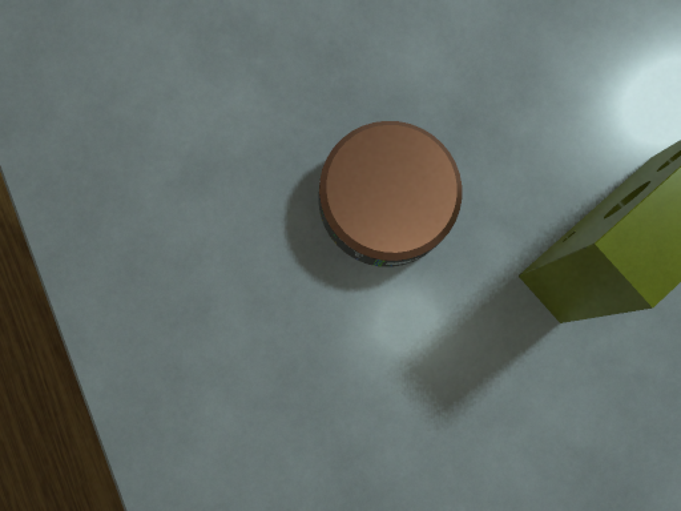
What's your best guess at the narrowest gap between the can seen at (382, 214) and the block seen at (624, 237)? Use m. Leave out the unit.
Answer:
0.053
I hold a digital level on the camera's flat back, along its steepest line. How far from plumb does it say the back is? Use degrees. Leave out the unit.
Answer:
81
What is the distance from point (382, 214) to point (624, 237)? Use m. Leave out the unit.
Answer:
0.136
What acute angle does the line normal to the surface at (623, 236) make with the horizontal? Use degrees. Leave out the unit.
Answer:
90
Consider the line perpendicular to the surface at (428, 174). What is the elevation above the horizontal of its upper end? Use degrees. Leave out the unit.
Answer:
90
